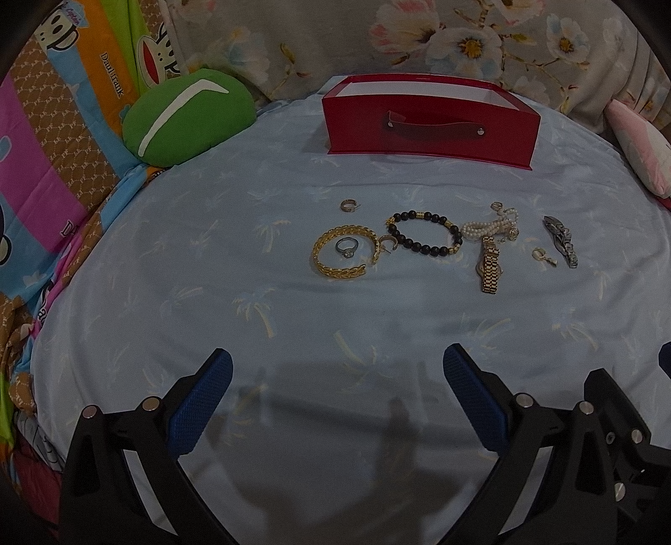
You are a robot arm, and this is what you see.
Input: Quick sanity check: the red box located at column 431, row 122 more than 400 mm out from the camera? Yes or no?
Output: no
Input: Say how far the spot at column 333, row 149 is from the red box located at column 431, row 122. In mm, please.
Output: 153
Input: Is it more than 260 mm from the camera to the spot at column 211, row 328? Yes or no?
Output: no
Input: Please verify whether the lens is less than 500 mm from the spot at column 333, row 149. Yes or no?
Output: yes
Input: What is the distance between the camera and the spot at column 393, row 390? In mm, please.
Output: 145
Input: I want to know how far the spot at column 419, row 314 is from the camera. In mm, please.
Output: 177
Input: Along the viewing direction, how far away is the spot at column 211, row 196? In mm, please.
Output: 339
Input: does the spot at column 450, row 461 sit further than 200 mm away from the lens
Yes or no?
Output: no
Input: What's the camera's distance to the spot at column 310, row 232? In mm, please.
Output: 250
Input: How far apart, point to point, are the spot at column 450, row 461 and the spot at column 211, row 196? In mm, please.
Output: 404
